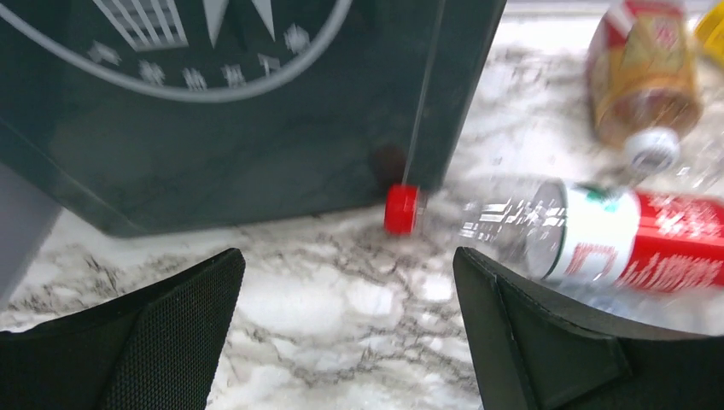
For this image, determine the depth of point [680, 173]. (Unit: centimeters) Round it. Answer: About 30 centimeters.
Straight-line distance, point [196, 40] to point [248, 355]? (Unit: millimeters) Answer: About 176 millimeters.
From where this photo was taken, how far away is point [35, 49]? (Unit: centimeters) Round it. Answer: About 14 centimeters.
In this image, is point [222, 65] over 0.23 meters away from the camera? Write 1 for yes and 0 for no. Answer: 0
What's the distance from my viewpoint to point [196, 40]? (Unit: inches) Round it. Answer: About 6 inches.
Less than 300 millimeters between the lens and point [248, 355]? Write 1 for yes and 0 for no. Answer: 1
